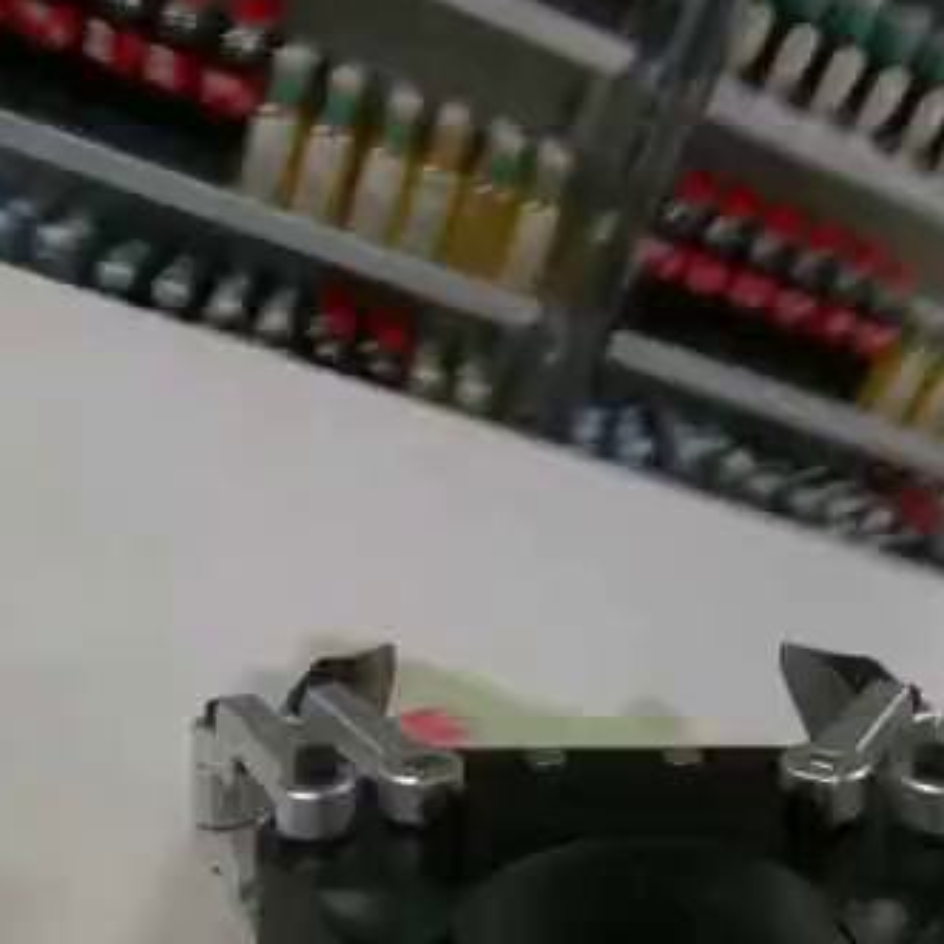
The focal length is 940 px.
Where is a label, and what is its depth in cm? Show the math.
Position in the image: (433, 197)
Edge pixels: (417, 252), (441, 171)
Size in the image = √((441 − 417)² + (252 − 171)²) = 84 px
Actual size ≈ 11.3 cm
Distance = focal length × actual size ÷ size in the image = 940 × 11.3 ÷ 84 = 126.5 cm
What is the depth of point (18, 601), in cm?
30.5
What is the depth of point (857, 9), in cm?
129.5
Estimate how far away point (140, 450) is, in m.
0.42
